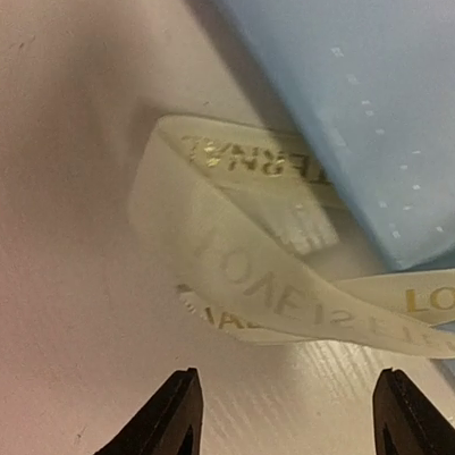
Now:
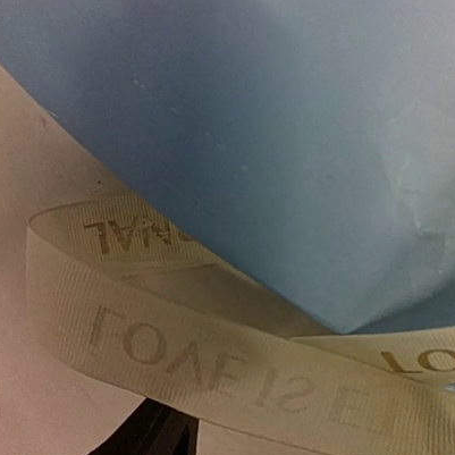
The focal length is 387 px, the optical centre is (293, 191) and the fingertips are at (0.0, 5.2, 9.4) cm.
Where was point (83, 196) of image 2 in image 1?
[186, 110]
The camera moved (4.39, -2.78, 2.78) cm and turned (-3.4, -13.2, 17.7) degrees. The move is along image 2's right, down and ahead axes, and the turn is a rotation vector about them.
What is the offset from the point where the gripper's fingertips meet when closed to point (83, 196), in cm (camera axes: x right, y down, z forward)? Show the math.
Match in image 1: (186, 110)
Lens distortion: too large to triangulate
Estimated depth ≈ 10.1 cm
Right of the camera ≈ -6.1 cm
Down from the camera ≈ 0.2 cm
From the fingertips = (right, down, depth) − fingertips = (-6.1, 0.2, 10.1) − (0.0, 5.2, 9.4) = (-6.1, -5.0, 0.7) cm
Would the fingertips close on that exact spot? no
